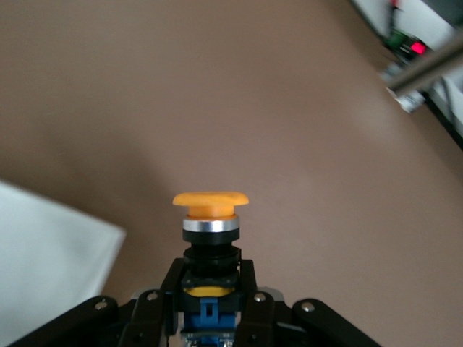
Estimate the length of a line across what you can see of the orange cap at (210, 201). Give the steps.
Physical size ≈ 1.3 cm
Endpoints: (210, 191), (210, 218)
Apparent size = 218 - 191 = 27 px
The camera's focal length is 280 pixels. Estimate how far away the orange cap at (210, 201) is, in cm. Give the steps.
Distance = focal length * physical size / apparent size = 280 * 1.3 / 27 = 13.5 cm
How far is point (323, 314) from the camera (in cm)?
10.4
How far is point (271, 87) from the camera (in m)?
0.441
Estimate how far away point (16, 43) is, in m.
0.416
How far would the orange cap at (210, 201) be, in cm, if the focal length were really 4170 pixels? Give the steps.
Distance = focal length * physical size / apparent size = 4170 * 1.3 / 27 = 200.8 cm
